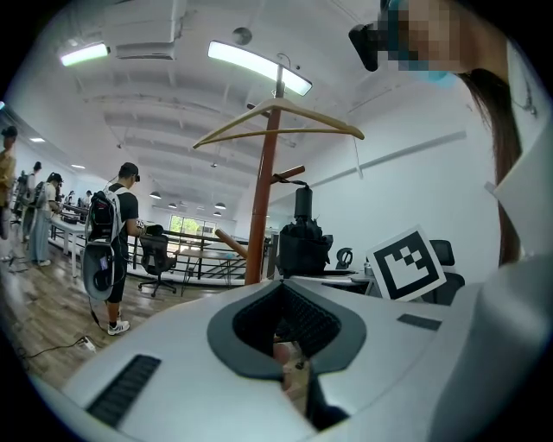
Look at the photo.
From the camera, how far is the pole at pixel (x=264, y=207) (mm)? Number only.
273
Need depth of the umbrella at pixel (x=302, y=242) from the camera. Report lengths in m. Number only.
0.172
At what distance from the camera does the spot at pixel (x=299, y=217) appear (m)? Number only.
0.214
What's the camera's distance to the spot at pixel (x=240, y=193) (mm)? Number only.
4852
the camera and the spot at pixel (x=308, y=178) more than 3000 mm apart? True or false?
False
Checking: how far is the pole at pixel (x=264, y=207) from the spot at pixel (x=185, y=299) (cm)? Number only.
236.1
